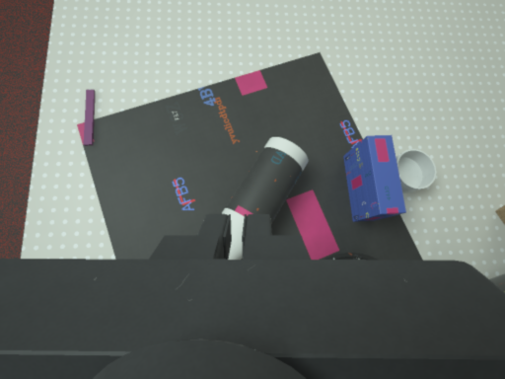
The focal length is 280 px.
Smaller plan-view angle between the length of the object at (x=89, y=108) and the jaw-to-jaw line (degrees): 85°
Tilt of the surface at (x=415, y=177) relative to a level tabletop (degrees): 0°
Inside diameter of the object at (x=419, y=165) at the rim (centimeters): 4.8 cm
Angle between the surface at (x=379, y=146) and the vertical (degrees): 90°
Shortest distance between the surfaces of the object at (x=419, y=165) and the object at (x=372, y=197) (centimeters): 2.3 cm
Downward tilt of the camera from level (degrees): 76°
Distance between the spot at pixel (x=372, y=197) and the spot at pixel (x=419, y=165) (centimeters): 12.1 cm
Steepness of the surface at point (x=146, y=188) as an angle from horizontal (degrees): 0°
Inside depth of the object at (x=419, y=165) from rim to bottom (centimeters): 2.3 cm
